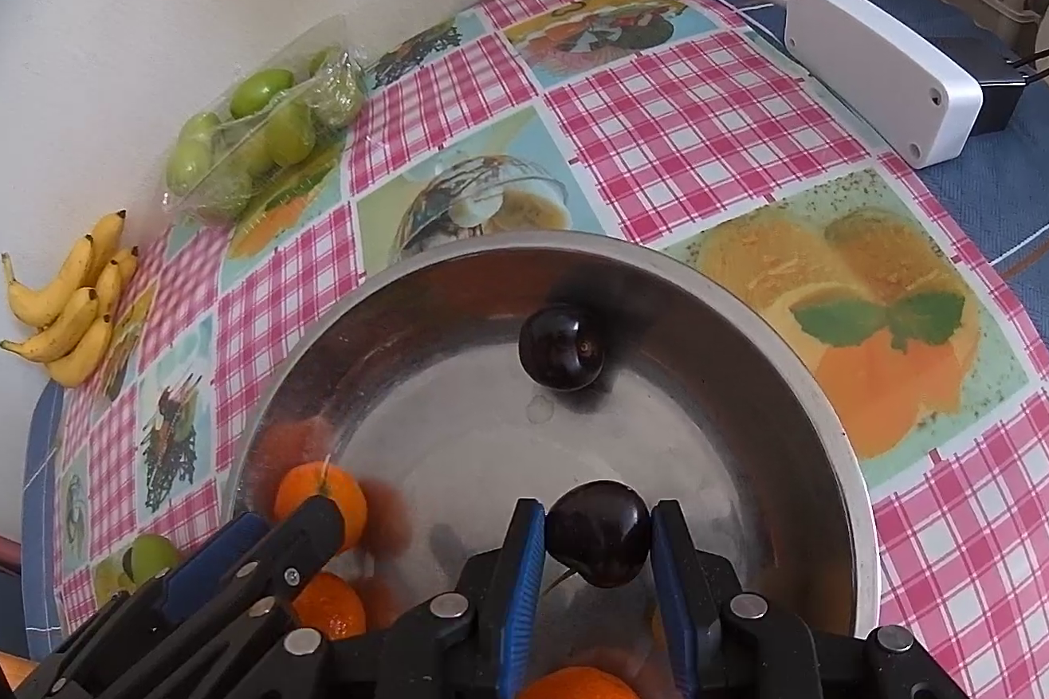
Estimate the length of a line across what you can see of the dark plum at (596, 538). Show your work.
Actual span: about 2.5 cm
Edges: (573, 571), (632, 489)
Span in pixels = sqrt((632 - 573)^2 + (571 - 489)^2) = 101 px
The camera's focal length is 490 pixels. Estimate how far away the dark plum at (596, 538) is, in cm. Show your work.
Depth = focal length * actual span / span in pixels = 490 * 2.5 / 101 = 12.1 cm
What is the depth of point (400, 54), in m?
0.31
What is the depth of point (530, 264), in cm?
16.3
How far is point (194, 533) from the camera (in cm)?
20.0
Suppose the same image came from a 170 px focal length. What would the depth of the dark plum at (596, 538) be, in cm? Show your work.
Depth = focal length * actual span / span in pixels = 170 * 2.5 / 101 = 4.2 cm
